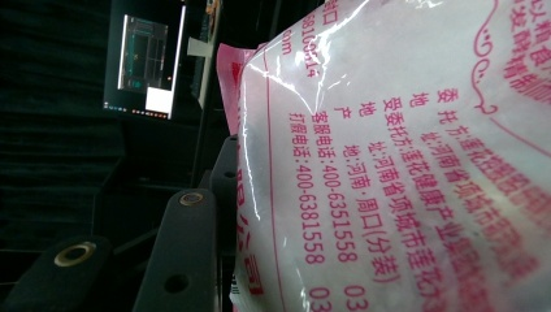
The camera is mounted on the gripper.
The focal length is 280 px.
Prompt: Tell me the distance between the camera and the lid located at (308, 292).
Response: I'd need a view that shows the lid, and this one doesn't.

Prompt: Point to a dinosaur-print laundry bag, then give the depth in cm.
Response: This photo doesn't show any dinosaur-print laundry bag.

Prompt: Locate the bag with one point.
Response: (404, 170)

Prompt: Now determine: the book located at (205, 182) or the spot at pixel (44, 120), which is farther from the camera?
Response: I can't see the book here.

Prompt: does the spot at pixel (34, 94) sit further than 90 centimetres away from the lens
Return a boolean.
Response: True

